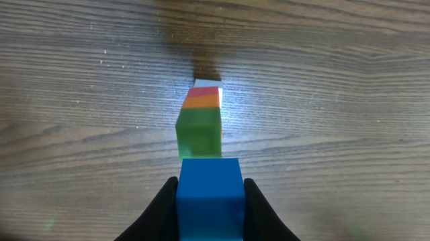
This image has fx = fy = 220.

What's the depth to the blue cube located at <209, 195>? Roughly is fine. 8 cm
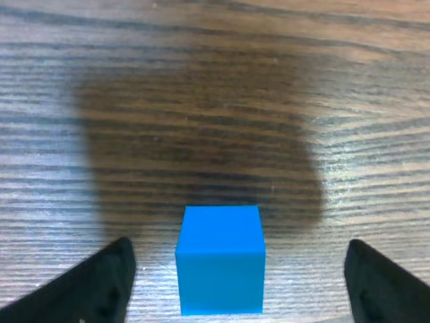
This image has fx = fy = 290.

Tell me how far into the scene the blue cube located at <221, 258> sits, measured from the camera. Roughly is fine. 8 cm
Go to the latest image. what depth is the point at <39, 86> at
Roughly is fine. 9 cm
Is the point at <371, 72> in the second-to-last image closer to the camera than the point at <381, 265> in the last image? no
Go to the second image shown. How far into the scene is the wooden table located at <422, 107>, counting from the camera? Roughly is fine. 9 cm
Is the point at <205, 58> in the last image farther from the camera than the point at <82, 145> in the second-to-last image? no
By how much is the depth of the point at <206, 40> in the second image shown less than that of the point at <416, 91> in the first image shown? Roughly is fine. 14 cm
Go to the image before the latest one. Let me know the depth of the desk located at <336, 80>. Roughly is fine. 22 cm
